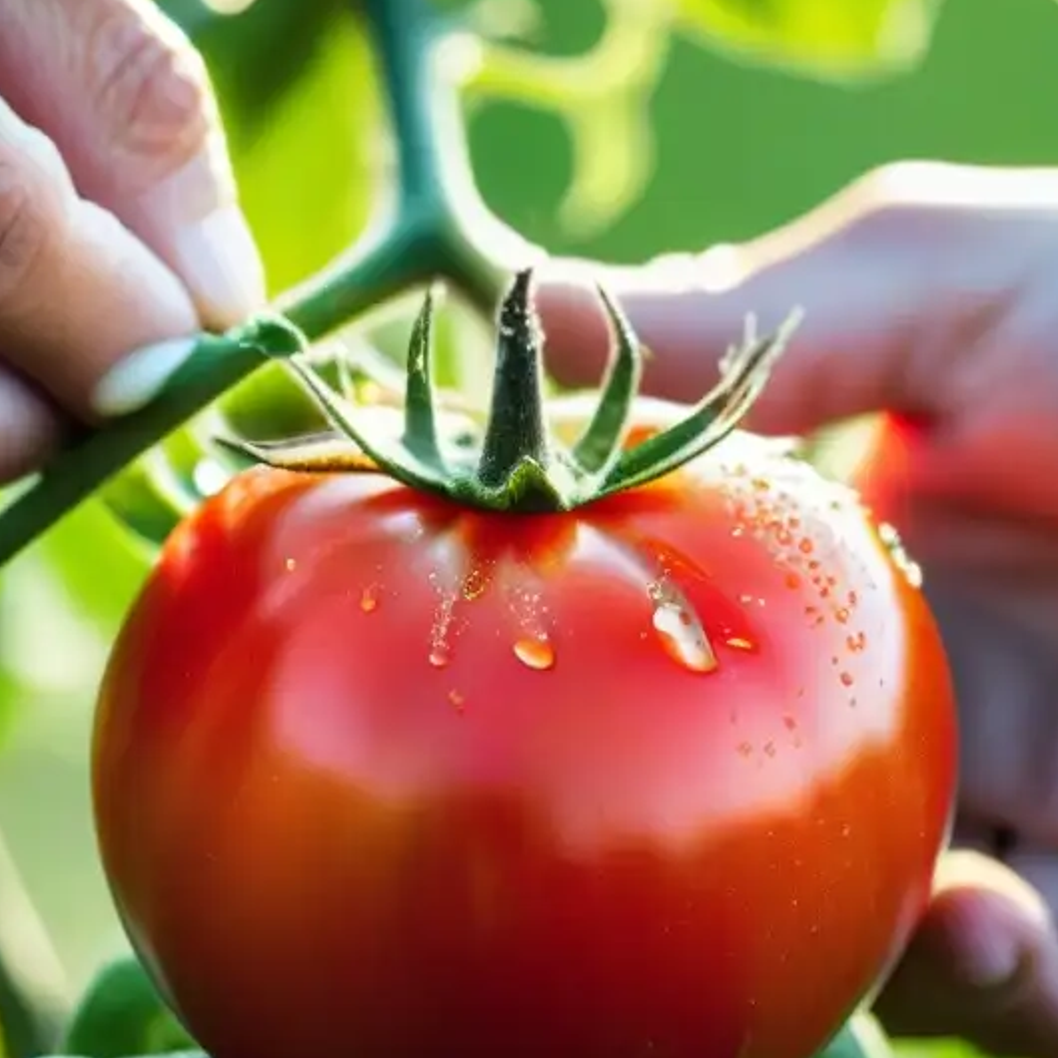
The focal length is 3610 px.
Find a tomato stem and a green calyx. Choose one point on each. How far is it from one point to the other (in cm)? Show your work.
Tomato stem: at (518, 406), depth ≈ 33.6 cm
Green calyx: at (524, 424), depth ≈ 33.7 cm
Gap in the image plane ≈ 0.2 cm
Depth gap = 33.7 - 33.6 = 0.1 cm
Distance = sqrt(gap in the image plane^2 + depth gap^2) = sqrt(0.2^2 + 0.1^2) = 0.2 cm
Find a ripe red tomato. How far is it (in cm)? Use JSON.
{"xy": [522, 797], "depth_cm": 32.0}
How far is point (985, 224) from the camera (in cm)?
45.1
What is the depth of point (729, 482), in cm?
34.8
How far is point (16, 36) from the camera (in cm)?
38.3
